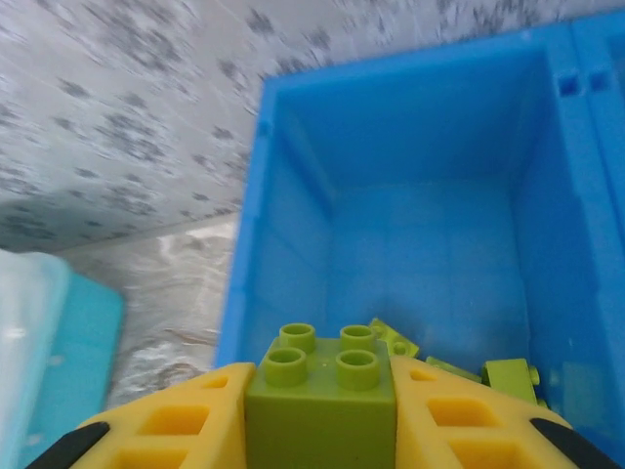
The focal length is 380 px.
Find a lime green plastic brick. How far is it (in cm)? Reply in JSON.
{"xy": [319, 395], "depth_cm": 7.5}
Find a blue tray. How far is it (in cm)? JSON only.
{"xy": [428, 194], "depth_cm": 27.5}
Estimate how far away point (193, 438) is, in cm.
5.9
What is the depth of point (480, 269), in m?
0.245
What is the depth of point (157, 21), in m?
0.184
